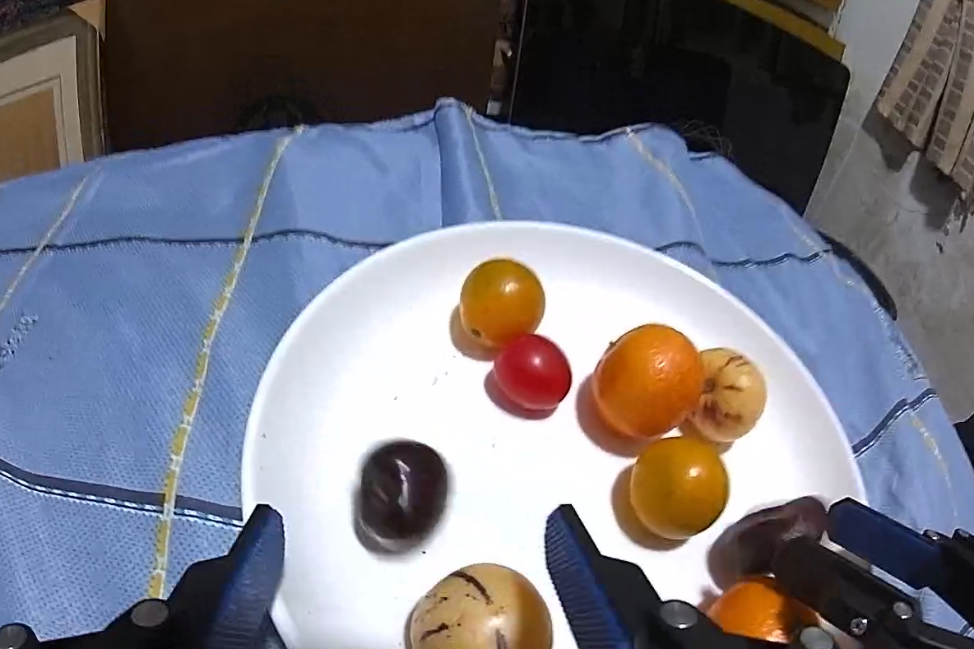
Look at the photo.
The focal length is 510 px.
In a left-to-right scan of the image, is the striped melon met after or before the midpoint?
after
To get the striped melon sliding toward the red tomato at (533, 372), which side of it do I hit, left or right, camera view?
right
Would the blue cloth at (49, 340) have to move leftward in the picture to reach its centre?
no
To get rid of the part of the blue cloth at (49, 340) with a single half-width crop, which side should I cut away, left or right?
left
